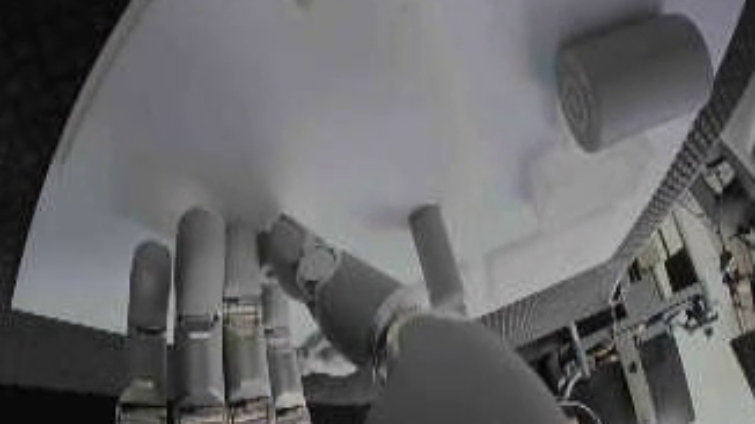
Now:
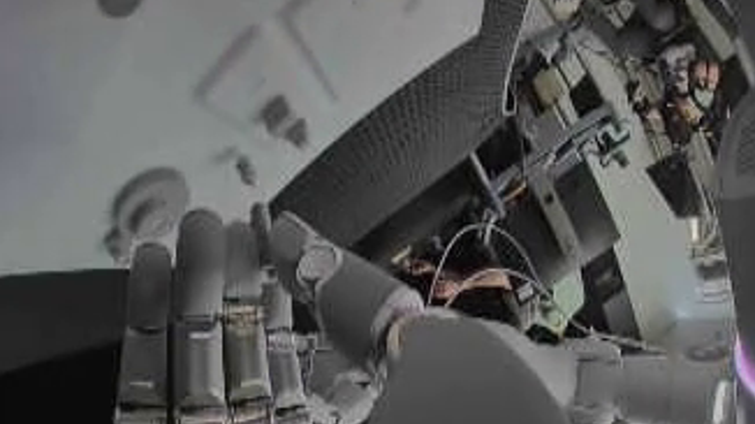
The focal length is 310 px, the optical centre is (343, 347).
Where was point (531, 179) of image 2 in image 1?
[619, 346]
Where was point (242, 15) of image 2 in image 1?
[465, 248]
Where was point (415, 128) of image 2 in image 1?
[537, 309]
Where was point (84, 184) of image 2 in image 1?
[300, 314]
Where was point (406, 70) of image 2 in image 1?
[549, 280]
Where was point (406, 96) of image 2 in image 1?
[540, 292]
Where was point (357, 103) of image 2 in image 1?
[505, 297]
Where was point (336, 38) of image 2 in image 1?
[515, 265]
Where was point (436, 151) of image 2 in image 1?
[545, 322]
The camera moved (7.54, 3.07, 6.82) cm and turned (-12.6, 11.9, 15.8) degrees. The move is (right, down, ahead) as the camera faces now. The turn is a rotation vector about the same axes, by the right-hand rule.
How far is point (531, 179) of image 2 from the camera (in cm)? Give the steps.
Match in image 1: (619, 346)
Lens distortion: too large to triangulate
Depth by eye ≈ 104.3 cm
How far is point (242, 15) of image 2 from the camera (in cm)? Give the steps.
Match in image 1: (465, 248)
Lens distortion: too large to triangulate
Depth by eye ≈ 12.7 cm
